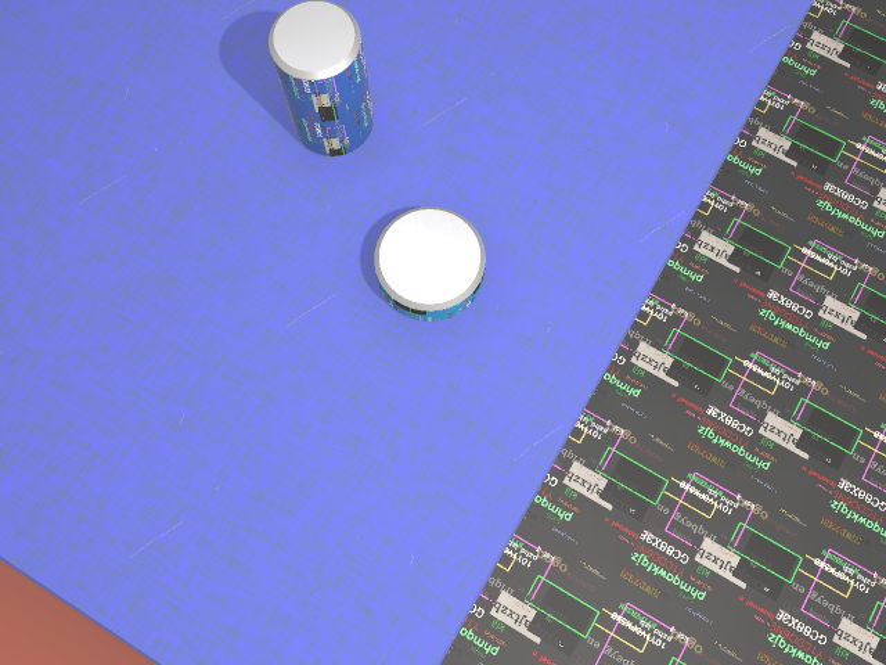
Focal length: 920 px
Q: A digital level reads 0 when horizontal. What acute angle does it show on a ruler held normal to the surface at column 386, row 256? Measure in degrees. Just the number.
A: 89
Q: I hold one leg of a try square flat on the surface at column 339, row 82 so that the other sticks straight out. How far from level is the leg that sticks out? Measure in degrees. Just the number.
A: 0
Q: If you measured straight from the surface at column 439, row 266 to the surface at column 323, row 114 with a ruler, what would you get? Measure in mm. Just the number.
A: 144
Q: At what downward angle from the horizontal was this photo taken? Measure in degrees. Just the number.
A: 73
